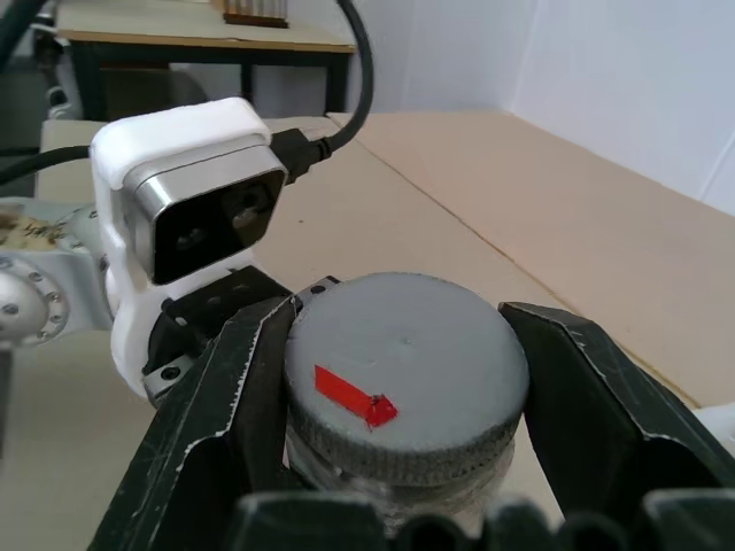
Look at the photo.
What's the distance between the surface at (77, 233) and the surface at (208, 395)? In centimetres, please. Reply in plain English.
Measured in 3D, the distance from the surface at (77, 233) to the surface at (208, 395) is 16.2 cm.
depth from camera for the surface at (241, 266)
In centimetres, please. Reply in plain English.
From where the picture was taken, the surface at (241, 266) is about 17.2 cm away.
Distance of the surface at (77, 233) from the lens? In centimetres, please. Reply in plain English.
The distance from the camera to the surface at (77, 233) is 18.9 cm.
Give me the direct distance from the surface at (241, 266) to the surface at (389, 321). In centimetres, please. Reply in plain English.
The real-world distance between the surface at (241, 266) and the surface at (389, 321) is approximately 9.5 cm.
